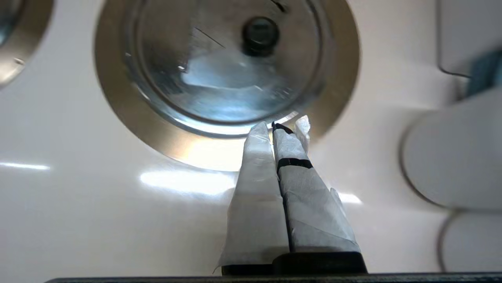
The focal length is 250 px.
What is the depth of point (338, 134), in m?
0.29
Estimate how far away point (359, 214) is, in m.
0.27
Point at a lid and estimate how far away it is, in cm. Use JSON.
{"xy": [225, 58], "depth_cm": 28.9}
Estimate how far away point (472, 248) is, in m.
0.23
